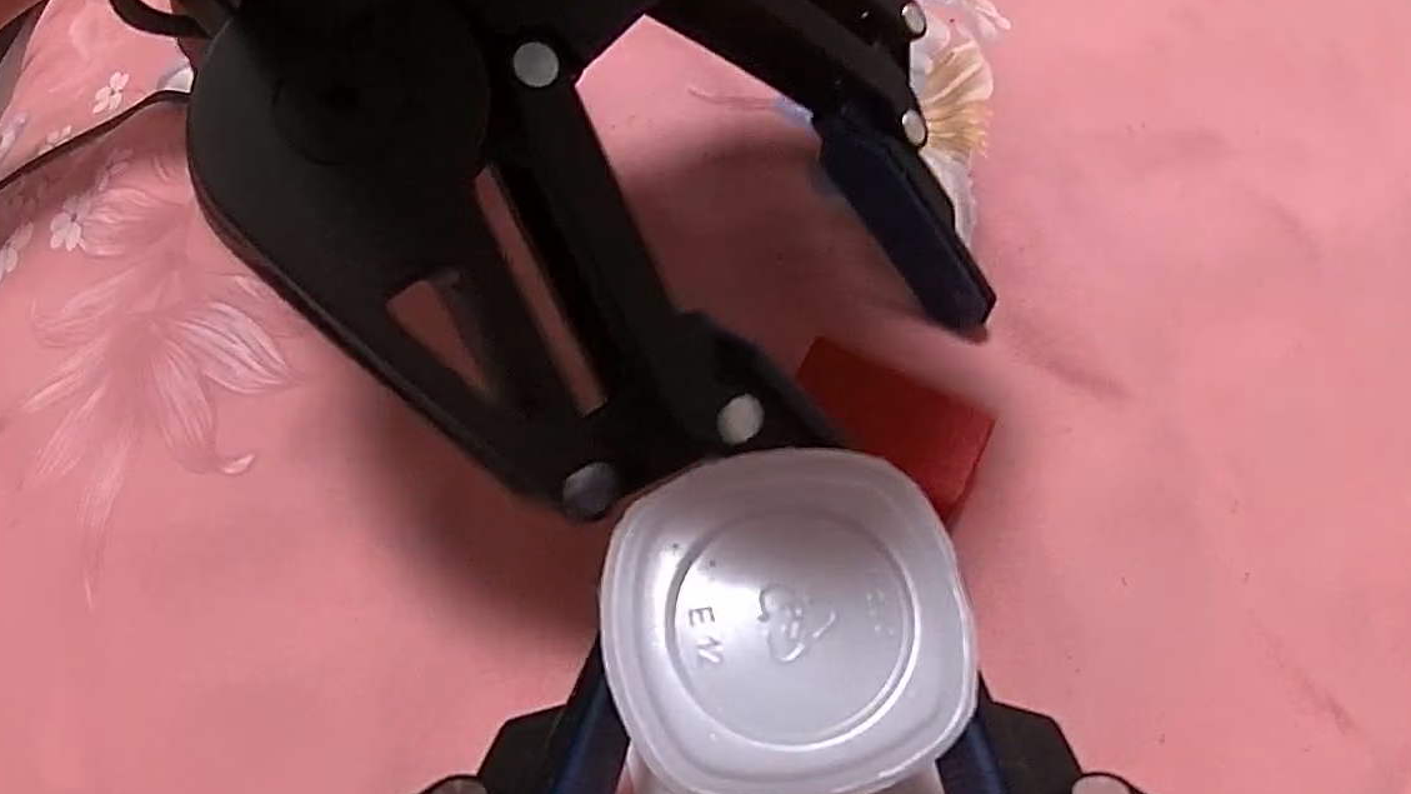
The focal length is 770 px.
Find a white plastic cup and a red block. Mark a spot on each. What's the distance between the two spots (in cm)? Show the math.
White plastic cup: at (786, 637), depth ≈ 8.7 cm
Red block: at (911, 424), depth ≈ 14.0 cm
Offset across the image ≈ 3.6 cm
Depth offset = 14.0 - 8.7 = 5.3 cm
Distance = sqrt(offset across the image^2 + depth offset^2) = sqrt(3.6^2 + 5.3^2) = 6.4 cm
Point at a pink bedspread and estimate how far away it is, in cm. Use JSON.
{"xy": [1286, 462], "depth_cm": 15.7}
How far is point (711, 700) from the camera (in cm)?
8.4
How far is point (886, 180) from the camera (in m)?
0.145
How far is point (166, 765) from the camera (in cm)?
11.9
